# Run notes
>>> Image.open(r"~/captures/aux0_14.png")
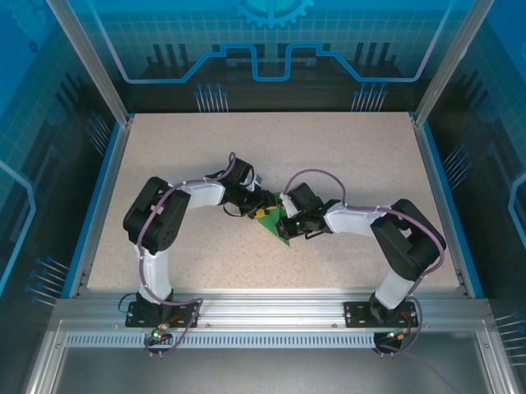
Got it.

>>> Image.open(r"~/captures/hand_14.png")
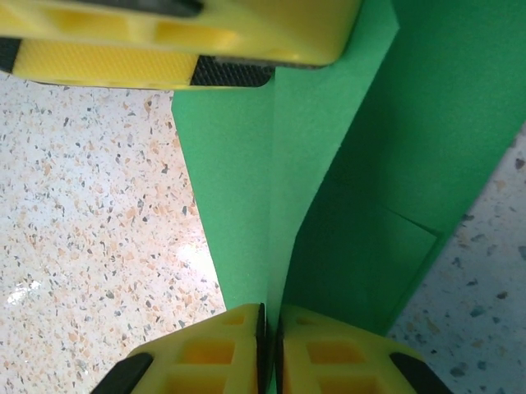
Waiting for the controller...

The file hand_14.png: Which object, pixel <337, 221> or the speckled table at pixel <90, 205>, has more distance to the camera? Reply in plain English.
Checking pixel <337, 221> against the speckled table at pixel <90, 205>, the farther from the camera turns out to be the speckled table at pixel <90, 205>.
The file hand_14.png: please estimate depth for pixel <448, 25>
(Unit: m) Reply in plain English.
Pixel <448, 25> is at a depth of 0.08 metres.
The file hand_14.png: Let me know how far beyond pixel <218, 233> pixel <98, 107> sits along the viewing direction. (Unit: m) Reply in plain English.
How much farther pixel <98, 107> is than pixel <218, 233> from the camera: 0.02 metres.
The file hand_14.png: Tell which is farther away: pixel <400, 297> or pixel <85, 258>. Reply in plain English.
Of pixel <400, 297> and pixel <85, 258>, the more distant from the viewpoint is pixel <85, 258>.
